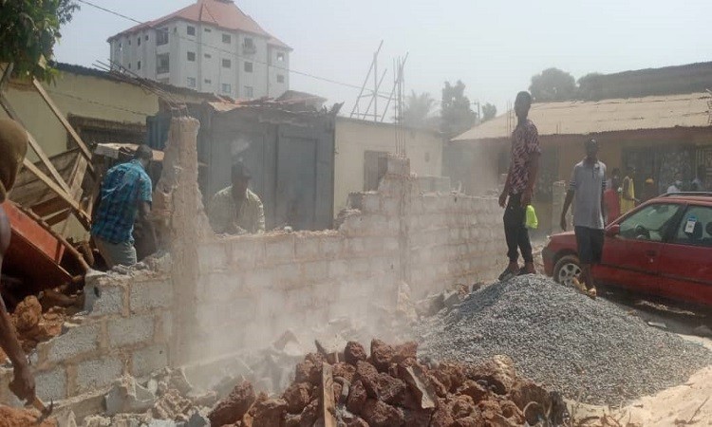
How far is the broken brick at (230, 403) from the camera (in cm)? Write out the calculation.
Endpoints: (210, 426), (252, 385)
Physical size ≈ 38.4 cm
Size in pixels = sqrt((252 - 210)^2 + (426 - 385)^2) = 59 px
Focal length ≈ 610 px
Depth = focal length * physical size / size in pixels = 610 * 38.4 / 59 = 397.0 cm
